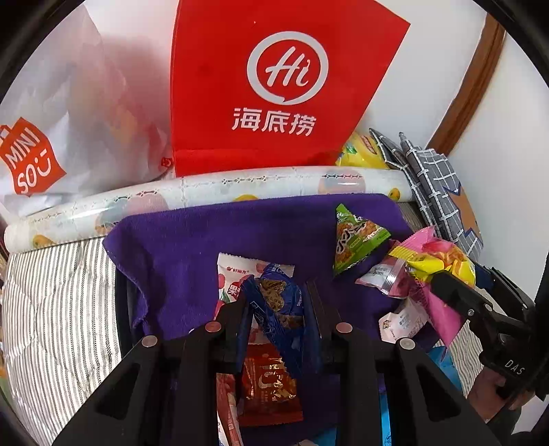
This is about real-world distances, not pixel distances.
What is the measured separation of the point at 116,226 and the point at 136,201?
0.101ft

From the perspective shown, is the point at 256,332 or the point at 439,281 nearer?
the point at 439,281

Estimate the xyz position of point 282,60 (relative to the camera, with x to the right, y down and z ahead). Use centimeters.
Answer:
(0.4, -16.5, 15.2)

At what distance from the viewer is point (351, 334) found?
72mm

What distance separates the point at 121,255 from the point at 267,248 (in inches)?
5.49

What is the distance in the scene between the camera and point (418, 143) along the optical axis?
493 millimetres

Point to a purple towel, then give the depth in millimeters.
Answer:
(178, 247), 184 millimeters

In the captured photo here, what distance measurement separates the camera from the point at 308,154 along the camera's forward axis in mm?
262

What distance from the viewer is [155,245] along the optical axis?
17.4 cm

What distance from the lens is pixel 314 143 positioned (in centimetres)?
25.0

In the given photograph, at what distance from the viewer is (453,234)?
0.263 m

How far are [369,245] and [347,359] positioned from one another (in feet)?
0.501

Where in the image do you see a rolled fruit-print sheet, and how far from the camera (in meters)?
(213, 191), 0.191 meters

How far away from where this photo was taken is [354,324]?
18.5 centimetres

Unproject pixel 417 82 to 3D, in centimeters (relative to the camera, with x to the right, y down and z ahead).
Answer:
(31.8, -34.9, 31.1)

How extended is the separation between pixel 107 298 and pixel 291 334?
0.172 metres

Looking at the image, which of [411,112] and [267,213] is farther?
[411,112]

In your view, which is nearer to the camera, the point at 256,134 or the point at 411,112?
the point at 256,134

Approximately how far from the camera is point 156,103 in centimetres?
22.0
